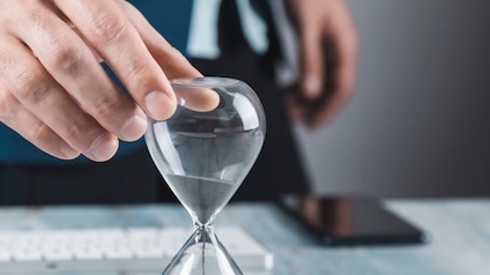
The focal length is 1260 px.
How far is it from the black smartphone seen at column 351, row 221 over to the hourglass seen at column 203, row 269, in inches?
I'd say 11.7 in.
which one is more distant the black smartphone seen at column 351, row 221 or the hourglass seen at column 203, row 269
The black smartphone.
